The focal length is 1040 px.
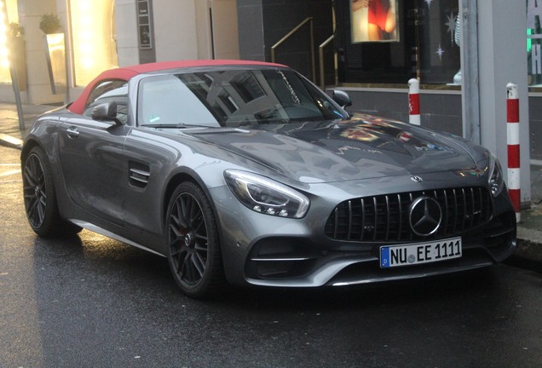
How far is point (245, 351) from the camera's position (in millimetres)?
5133

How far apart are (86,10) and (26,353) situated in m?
18.9

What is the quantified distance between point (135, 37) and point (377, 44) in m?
7.58

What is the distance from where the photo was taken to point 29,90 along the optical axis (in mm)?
24797

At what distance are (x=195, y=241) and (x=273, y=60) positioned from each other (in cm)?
1022

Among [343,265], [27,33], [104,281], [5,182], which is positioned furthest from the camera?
[27,33]

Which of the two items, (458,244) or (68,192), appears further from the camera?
(68,192)

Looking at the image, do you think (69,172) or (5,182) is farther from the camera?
(5,182)

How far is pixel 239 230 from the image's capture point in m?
5.66

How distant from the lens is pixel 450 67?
12773 millimetres

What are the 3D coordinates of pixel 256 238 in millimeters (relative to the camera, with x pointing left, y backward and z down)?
(76, -5590, 291)

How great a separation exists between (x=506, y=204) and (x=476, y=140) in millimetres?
2226

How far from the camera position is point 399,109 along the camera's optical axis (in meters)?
13.4

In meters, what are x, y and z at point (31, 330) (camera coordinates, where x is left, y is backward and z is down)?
(1.32, -5.71, 0.80)

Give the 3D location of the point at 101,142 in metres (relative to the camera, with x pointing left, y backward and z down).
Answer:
(1.18, -7.21, -0.29)

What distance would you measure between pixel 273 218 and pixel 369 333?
2.62ft

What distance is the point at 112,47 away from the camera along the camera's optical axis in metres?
22.9

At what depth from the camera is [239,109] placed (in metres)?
7.03

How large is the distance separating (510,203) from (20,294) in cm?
310

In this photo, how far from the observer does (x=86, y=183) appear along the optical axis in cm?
743

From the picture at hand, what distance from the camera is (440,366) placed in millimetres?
4754

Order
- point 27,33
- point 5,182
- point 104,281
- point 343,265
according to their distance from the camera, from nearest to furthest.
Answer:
point 343,265 → point 104,281 → point 5,182 → point 27,33

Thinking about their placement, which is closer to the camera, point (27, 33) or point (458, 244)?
point (458, 244)
